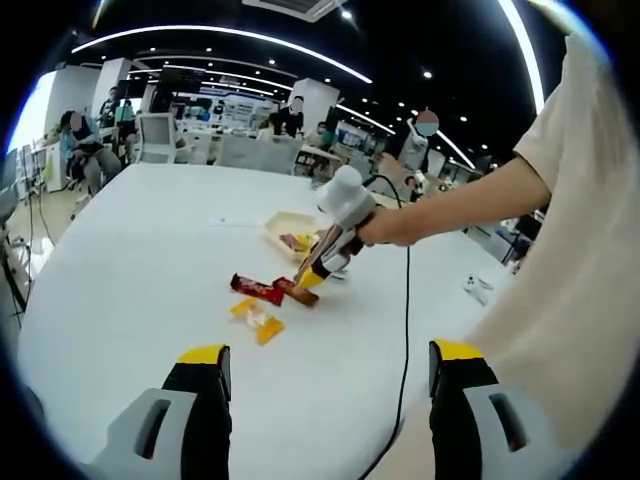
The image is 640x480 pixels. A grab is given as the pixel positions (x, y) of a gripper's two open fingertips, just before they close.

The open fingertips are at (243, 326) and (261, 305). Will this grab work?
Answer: Yes

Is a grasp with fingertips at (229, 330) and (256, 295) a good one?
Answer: Yes

